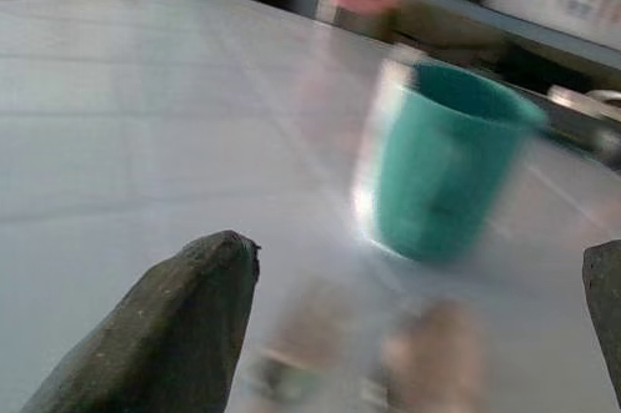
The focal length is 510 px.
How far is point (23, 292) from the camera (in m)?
0.196
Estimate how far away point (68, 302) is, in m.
0.198
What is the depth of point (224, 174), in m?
0.308
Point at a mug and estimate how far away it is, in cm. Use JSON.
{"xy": [449, 130], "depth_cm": 22.4}
